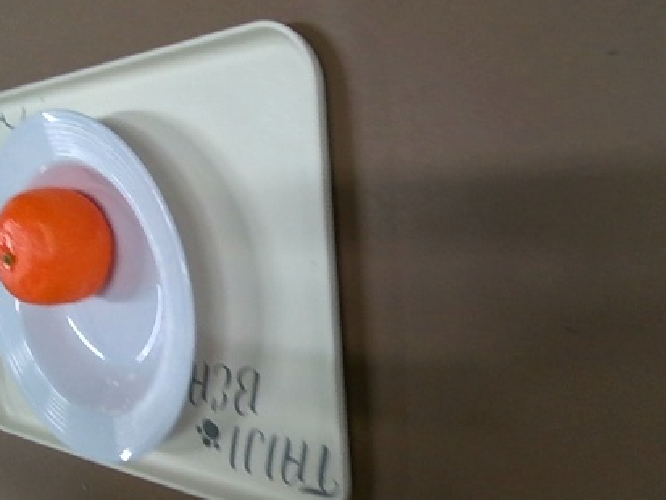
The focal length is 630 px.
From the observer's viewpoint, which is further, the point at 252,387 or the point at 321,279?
the point at 252,387

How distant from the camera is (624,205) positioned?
0.23 metres

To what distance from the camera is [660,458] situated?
237 mm

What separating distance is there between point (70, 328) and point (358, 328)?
0.24 meters

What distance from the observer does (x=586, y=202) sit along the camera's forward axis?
9.55 inches

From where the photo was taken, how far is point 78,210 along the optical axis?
0.37 m

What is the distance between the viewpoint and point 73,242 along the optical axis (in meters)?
0.36

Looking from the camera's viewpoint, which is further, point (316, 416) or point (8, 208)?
point (8, 208)

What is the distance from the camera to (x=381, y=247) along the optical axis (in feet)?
0.97

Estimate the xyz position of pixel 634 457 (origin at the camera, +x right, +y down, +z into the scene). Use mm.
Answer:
(120, 82, 242)

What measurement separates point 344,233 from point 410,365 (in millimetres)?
72

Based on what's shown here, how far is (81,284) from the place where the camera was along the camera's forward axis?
1.237ft

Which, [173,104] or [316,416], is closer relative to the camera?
[316,416]

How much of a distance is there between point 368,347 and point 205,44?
0.18 metres

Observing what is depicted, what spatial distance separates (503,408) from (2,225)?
29.5 centimetres

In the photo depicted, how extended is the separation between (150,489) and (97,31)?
0.31 meters

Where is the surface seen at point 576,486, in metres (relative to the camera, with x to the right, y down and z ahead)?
(0.102, 0.099, 0.257)

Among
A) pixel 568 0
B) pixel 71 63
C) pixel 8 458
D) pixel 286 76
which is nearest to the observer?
pixel 568 0

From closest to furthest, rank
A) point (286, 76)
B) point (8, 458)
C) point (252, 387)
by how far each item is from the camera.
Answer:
point (286, 76) → point (252, 387) → point (8, 458)

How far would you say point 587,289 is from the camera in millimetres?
246

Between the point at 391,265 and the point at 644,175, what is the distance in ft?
0.37

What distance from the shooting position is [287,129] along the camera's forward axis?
0.31 meters

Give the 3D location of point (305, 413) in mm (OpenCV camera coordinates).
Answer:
(-15, 89, 333)
